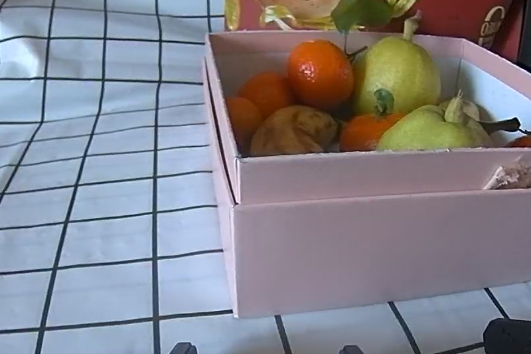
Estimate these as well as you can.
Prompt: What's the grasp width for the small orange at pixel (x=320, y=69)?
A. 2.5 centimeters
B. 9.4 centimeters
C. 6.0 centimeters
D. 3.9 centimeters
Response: D

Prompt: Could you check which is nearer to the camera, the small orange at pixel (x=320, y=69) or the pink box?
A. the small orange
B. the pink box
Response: B

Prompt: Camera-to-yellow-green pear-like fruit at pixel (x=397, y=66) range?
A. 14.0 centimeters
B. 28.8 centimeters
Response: B

